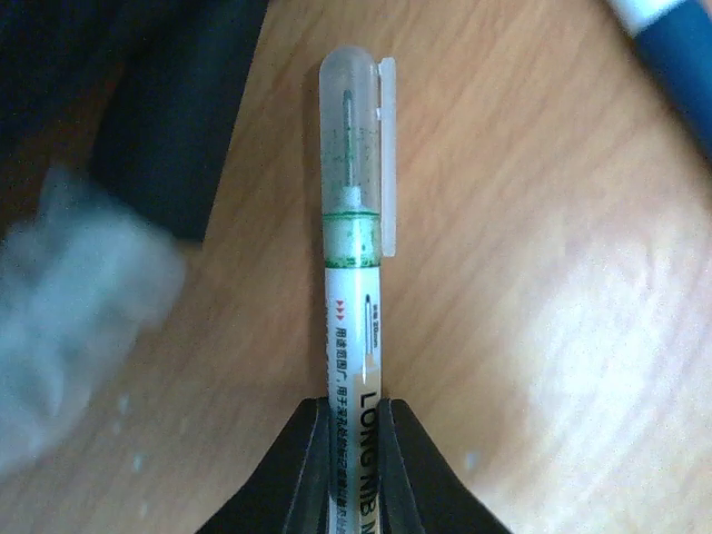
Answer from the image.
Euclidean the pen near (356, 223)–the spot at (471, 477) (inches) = 2.5
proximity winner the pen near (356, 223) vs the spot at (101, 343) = spot at (101, 343)
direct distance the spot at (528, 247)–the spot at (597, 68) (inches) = 1.5
